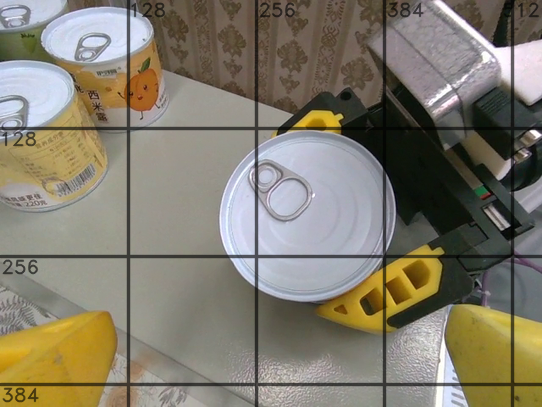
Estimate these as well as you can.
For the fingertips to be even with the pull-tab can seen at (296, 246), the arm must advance 48 mm.
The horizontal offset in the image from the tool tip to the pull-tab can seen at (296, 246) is 8 mm right.
